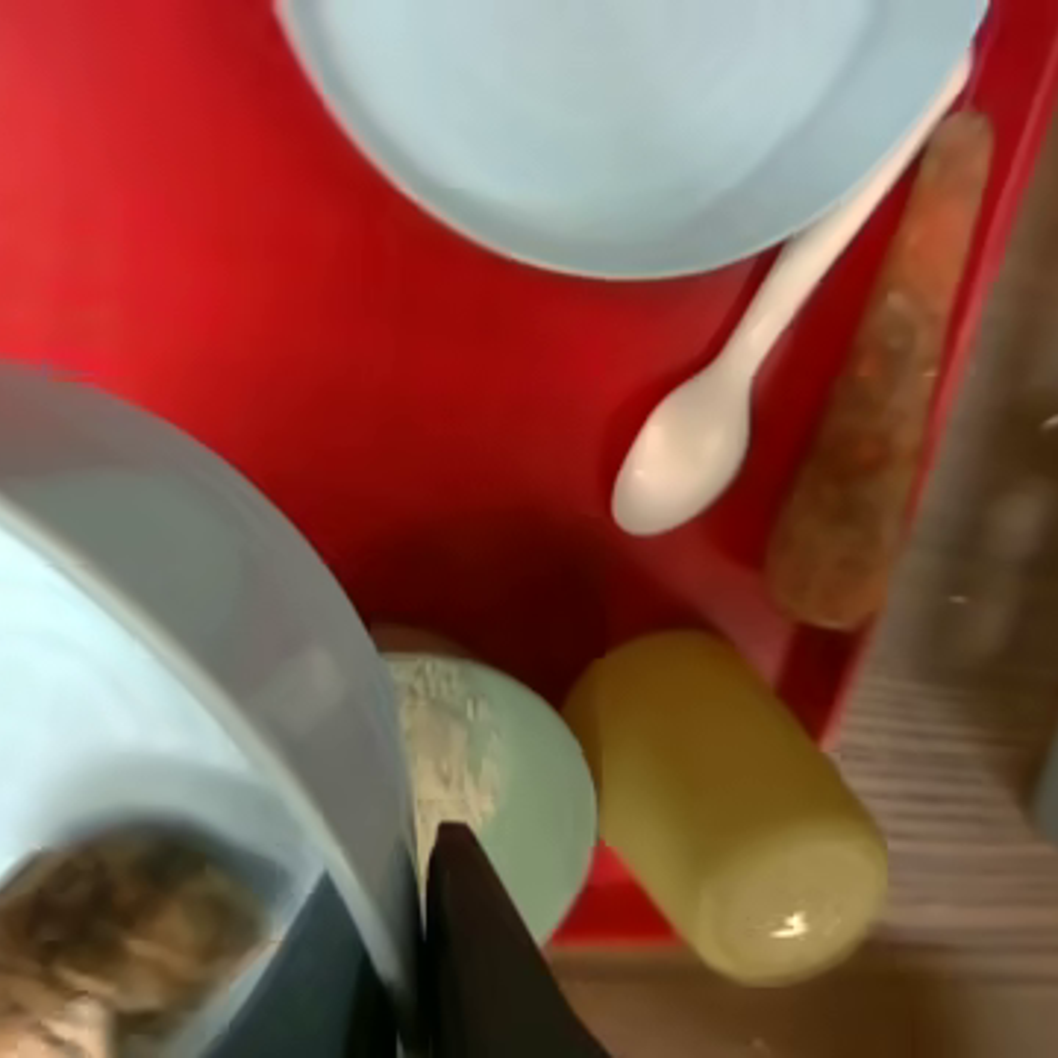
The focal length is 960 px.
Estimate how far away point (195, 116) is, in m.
0.231
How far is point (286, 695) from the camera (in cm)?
7.9
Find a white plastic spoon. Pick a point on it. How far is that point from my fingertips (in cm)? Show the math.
Where the fingertips would meet: at (409, 870), depth ≈ 9.5 cm
White plastic spoon: at (689, 451), depth ≈ 27.4 cm
Forward = object depth - fingertip depth = 27.4 - 9.5 = 17.9 cm
Right of the fingertips ≈ 7.8 cm
Down from the fingertips ≈ -5.7 cm
Straight-line distance = sqrt(forward^2 + right^2 + down^2) = sqrt(17.9^2 + 7.8^2 + (-5.7)^2) = 20.3 cm
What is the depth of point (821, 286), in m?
0.273
